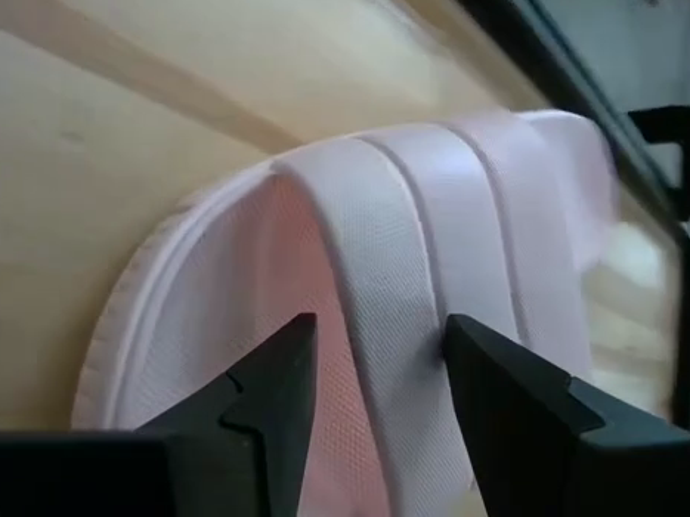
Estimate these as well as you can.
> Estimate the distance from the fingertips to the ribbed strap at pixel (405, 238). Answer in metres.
0.024 metres, roughly.
